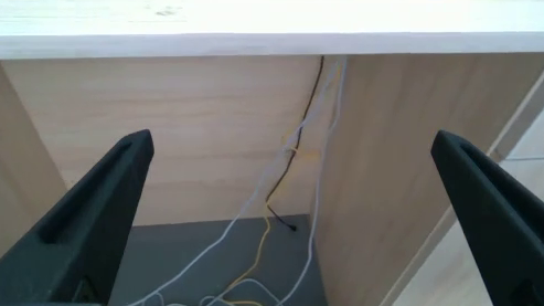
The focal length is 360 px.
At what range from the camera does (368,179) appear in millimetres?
750

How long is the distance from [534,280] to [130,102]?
892mm

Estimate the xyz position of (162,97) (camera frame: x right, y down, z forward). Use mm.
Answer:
(-261, -130, 868)

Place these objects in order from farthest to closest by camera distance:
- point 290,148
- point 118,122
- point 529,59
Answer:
point 290,148
point 118,122
point 529,59

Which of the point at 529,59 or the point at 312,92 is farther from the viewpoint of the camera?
the point at 312,92

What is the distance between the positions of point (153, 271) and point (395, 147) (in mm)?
839

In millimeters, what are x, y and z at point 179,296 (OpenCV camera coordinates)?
(-276, 426, 1076)

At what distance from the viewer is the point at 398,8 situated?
317 mm

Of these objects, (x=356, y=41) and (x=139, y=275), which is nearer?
(x=356, y=41)

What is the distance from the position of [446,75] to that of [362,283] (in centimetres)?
51.5

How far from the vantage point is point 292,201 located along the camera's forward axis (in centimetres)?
121.8

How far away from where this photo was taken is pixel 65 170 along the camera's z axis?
1.01m

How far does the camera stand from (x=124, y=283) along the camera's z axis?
1.09m

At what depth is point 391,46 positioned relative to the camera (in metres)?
0.30

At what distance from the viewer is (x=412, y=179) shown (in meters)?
0.58

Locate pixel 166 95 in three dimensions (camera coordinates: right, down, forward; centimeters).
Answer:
(-25.2, -13.4, 86.4)

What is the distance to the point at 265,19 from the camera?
0.29 meters

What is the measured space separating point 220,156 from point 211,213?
281 millimetres

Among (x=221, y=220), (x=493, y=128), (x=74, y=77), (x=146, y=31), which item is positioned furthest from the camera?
(x=221, y=220)

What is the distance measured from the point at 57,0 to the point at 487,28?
351 millimetres

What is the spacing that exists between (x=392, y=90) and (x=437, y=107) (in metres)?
0.14

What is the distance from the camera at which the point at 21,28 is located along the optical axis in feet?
0.85

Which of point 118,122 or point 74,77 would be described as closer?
point 74,77
